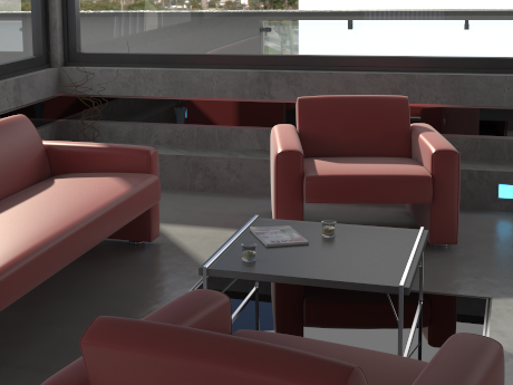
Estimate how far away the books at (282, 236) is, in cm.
530.3
